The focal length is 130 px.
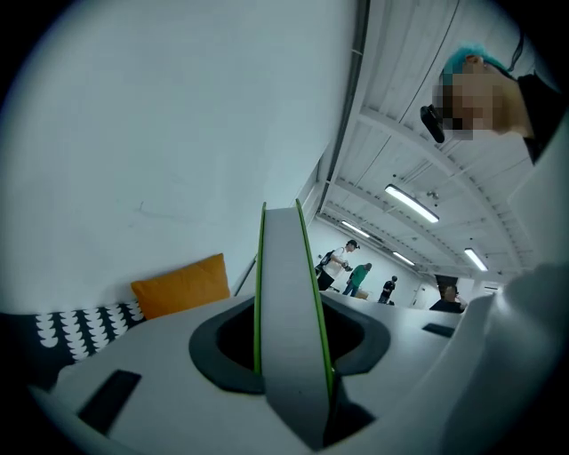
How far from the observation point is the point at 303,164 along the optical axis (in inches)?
43.55

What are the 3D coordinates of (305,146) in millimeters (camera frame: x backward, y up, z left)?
(-921, 595, -135)

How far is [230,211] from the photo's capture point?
545mm

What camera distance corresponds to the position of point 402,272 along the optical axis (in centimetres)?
471.6

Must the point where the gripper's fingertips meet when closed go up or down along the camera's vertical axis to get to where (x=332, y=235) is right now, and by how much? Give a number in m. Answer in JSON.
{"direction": "down", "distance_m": 0.341}

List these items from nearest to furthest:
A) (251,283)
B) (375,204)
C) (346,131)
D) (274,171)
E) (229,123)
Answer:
(229,123) → (274,171) → (251,283) → (346,131) → (375,204)

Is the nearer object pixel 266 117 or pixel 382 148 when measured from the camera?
pixel 266 117

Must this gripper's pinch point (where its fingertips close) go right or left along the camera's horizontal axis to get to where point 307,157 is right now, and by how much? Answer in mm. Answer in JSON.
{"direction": "right", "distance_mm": 165}

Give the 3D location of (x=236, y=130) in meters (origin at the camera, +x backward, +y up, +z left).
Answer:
(-0.353, 0.297, 0.157)

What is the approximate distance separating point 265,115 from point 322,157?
2087 millimetres

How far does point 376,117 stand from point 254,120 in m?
1.67

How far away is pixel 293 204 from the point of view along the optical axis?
1.45m

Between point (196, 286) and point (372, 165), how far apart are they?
282.1 centimetres

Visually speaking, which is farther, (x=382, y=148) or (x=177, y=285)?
(x=382, y=148)

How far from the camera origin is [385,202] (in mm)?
2786

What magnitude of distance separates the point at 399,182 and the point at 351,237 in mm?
3434

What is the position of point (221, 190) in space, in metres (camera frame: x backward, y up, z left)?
(-0.438, 0.122, 0.230)

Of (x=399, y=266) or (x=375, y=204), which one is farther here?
(x=399, y=266)

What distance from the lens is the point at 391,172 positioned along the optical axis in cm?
192.3

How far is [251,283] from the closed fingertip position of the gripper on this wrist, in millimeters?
1142

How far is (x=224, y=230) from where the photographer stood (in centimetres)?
56.1

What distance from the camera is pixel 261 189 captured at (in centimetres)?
69.4

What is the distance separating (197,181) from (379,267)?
649.2cm

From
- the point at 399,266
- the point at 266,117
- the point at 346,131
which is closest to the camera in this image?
the point at 266,117

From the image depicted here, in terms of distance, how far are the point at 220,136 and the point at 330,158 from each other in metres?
2.32

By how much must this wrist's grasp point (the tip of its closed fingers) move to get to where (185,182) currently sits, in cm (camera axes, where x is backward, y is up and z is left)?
(-18.5, 16.6, 27.6)

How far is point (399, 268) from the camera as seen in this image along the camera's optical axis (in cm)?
475.7
